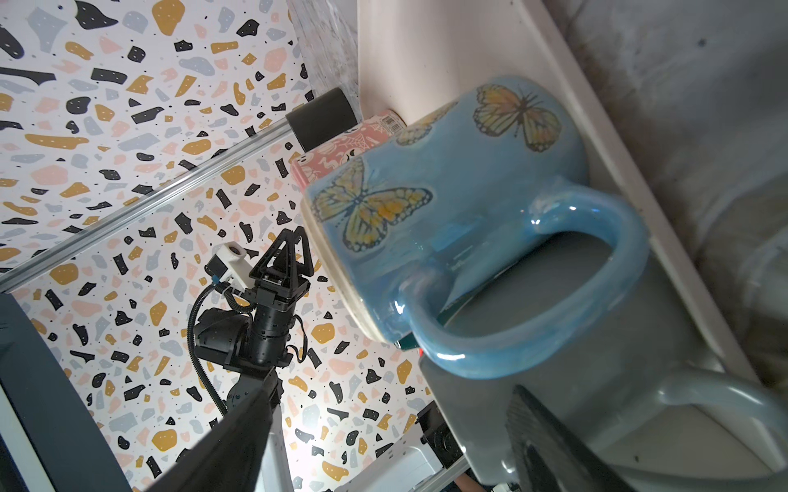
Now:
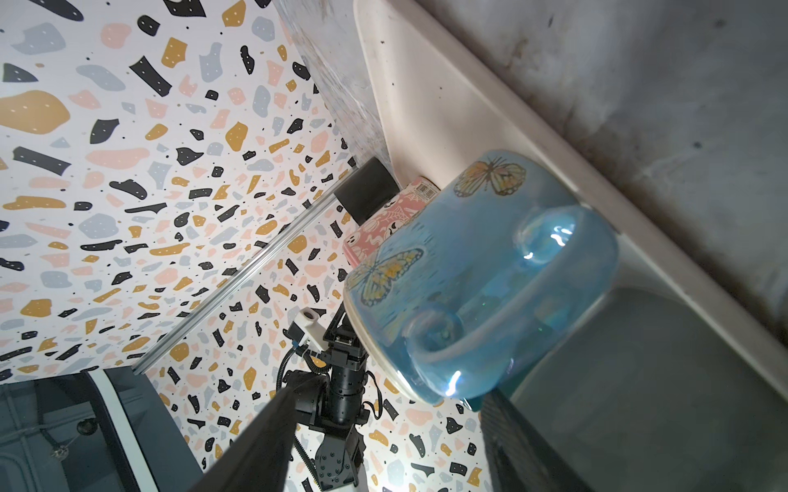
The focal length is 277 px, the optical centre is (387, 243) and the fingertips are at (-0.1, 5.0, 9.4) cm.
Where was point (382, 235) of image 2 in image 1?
[338, 160]
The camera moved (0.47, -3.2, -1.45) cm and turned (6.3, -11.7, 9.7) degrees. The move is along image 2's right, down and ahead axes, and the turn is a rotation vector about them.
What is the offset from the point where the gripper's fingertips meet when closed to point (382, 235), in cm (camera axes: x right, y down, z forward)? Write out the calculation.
Same point in image 1: (338, 160)
Lens distortion: small, but non-square pixels can throw off triangulation
Depth by eye ≈ 28.6 cm
Right of the camera = (x - centre x) * depth / focal length = (382 - 387) * 28.6 / 277 = -0.5 cm
Down from the camera = (y - centre y) * depth / focal length = (235 - 243) * 28.6 / 277 = -0.8 cm
From the fingertips = (right, down, depth) - fingertips = (-0.5, -0.8, 28.6) - (-0.1, 5.0, 9.4) = (-0.4, -5.8, 19.2) cm
Between the fingers? no
